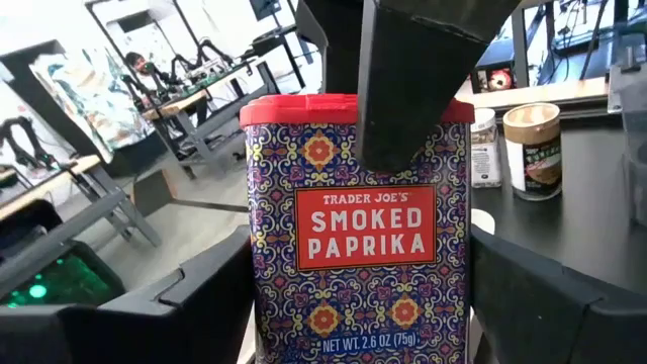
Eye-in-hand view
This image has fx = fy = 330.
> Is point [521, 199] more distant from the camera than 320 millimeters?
yes
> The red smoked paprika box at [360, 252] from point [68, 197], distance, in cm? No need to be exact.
~391 centimeters
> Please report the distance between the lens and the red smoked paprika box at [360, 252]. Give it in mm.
~85 millimeters
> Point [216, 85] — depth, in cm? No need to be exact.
~406 centimeters
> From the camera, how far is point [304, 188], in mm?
~81 millimeters
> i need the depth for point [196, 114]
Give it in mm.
~3961 millimeters
